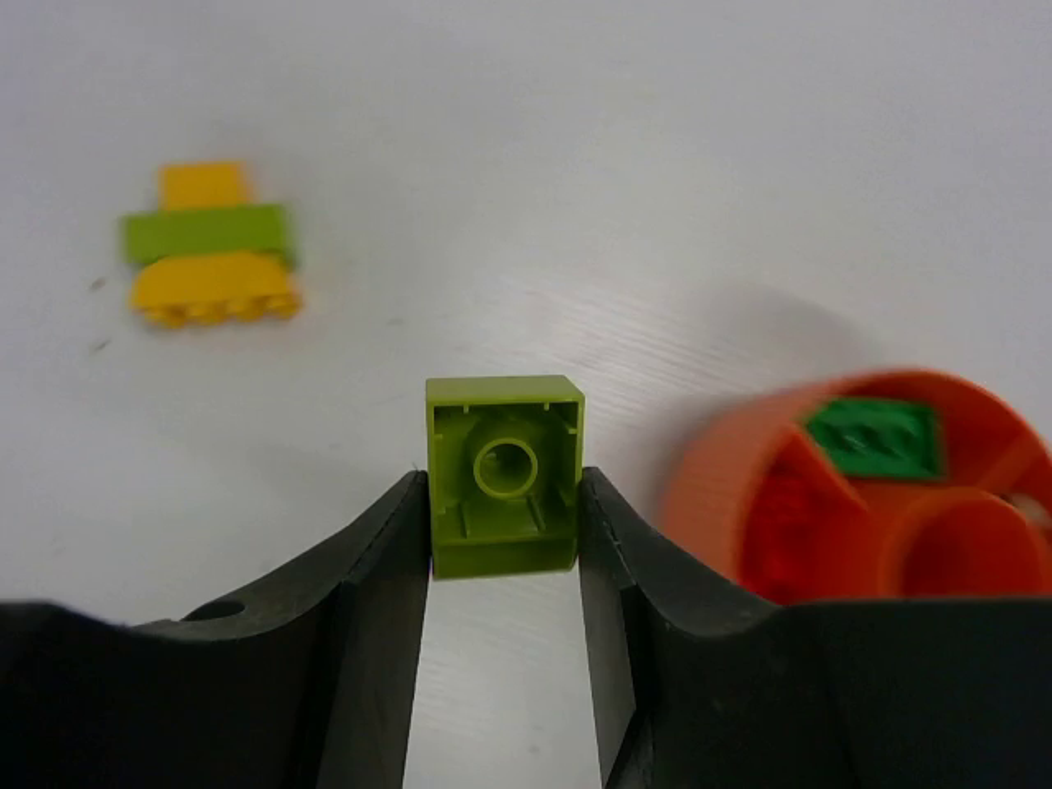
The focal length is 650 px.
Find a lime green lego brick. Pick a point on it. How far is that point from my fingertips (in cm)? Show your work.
Where the fingertips would meet: pixel (506, 483), depth ≈ 14.9 cm
Lime green lego brick: pixel (505, 444), depth ≈ 14.5 cm
Forward = object depth - fingertip depth = 14.5 - 14.9 = -0.4 cm
Right of the fingertips ≈ 0.0 cm
Down from the fingertips ≈ -0.9 cm
Distance = sqrt(forward^2 + right^2 + down^2) = sqrt((-0.4)^2 + 0.0^2 + (-0.9)^2) = 1.0 cm
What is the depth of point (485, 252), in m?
0.311
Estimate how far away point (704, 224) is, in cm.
33.2
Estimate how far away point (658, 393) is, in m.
0.322
